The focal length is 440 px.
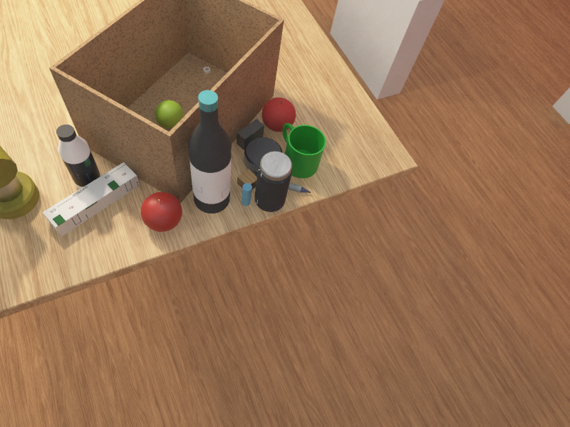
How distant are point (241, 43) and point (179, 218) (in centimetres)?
44.4

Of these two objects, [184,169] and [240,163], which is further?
[240,163]

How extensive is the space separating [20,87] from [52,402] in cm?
103.3

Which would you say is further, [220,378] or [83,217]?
[220,378]

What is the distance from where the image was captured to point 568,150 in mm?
2334

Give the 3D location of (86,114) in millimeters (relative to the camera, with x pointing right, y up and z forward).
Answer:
(-378, 188, 843)

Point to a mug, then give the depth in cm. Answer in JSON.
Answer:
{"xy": [304, 144], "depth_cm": 101.7}

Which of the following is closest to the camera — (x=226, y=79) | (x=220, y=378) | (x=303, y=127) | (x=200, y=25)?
(x=226, y=79)

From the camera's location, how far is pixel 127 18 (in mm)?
880

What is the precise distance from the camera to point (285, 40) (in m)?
1.217

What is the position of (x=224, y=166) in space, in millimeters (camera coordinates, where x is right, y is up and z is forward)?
(-109, 85, 799)

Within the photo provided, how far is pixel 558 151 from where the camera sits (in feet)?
7.619

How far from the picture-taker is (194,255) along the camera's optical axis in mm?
1788

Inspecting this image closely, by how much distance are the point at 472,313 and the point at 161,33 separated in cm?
155.5

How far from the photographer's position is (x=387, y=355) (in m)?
1.685

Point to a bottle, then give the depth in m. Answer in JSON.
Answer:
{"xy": [210, 158], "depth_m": 0.762}

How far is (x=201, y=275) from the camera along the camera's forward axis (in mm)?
1749

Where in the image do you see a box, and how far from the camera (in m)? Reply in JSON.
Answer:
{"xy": [91, 198], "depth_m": 0.865}

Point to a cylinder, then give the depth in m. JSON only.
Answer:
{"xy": [246, 194], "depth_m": 0.905}

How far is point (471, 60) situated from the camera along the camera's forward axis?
259.7cm

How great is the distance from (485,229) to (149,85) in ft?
5.298
